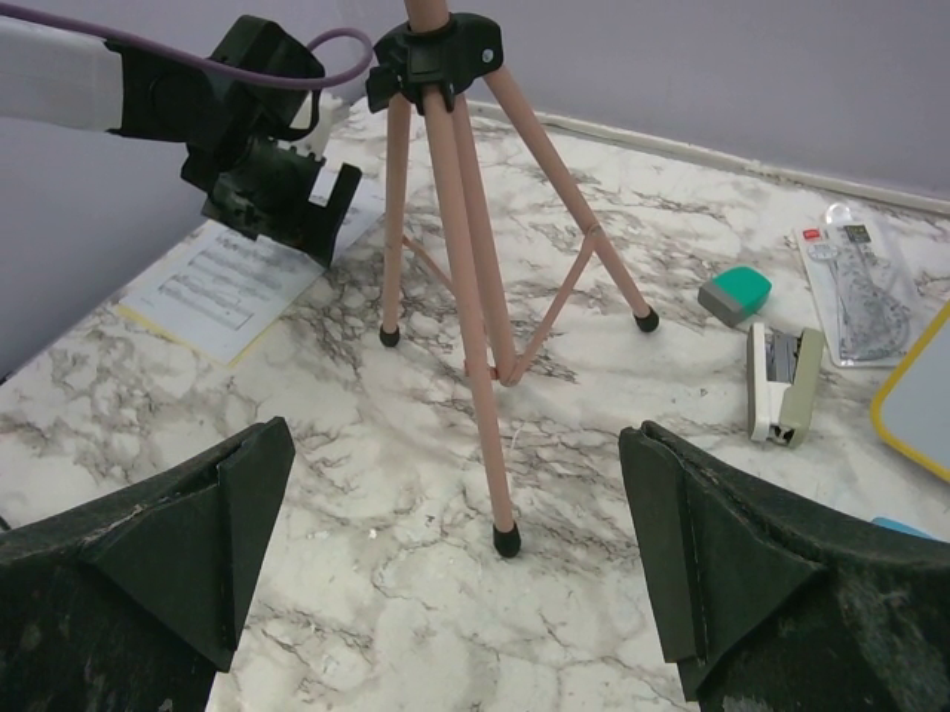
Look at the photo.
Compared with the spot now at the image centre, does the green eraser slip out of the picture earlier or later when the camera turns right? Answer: later
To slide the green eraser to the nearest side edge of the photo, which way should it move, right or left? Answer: right
